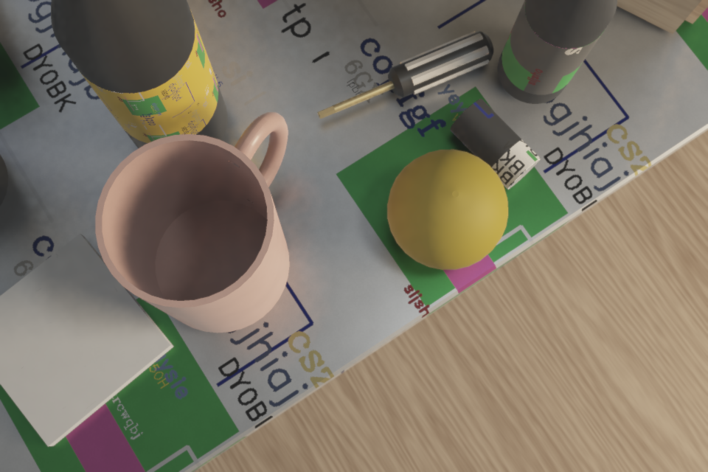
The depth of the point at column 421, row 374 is 1361 mm.
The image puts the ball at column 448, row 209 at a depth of 424 mm.
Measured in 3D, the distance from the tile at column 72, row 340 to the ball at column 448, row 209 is 222 mm.
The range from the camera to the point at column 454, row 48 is 492 mm.
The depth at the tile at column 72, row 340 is 463 mm.
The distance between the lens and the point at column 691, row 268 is 1406 mm.
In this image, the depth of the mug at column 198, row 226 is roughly 483 mm.
